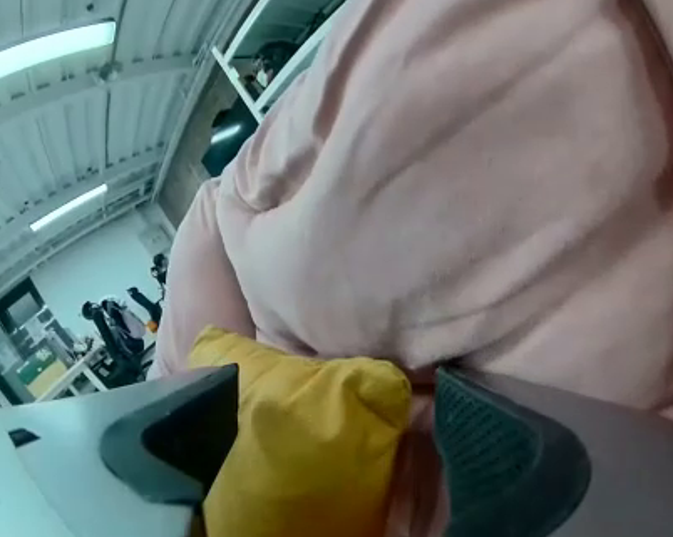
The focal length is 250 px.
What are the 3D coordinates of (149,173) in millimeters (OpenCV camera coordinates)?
(-3626, -1799, 4053)

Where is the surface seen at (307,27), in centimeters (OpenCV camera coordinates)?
(-22.5, -186.3, 148.1)

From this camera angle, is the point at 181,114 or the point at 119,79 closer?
the point at 119,79

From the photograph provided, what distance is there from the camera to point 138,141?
309.0 cm

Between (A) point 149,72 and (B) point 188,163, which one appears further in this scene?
(B) point 188,163

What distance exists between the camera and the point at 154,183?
437.7 cm

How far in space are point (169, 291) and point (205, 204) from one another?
144mm

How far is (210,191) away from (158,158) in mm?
4799

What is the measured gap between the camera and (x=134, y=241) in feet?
14.893

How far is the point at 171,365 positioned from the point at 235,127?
7.489 ft

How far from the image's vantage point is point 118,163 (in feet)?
10.459

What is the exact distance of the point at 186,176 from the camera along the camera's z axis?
3.772 m

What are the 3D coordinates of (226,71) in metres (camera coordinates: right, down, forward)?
(-0.781, -1.390, 1.415)

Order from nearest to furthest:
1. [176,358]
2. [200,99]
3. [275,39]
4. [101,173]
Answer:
1. [176,358]
2. [275,39]
3. [200,99]
4. [101,173]

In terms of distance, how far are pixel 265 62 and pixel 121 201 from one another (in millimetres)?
4780

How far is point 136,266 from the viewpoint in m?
4.529

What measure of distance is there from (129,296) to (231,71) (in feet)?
16.141

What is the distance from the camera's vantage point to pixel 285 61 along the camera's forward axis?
127.4 cm

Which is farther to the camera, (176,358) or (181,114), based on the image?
(181,114)

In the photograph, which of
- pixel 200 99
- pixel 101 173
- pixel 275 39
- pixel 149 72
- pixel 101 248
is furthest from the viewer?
pixel 101 248

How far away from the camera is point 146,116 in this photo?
2.694 meters

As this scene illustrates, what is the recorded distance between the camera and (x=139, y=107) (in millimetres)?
2438

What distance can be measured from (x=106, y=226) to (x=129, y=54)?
13.005 feet
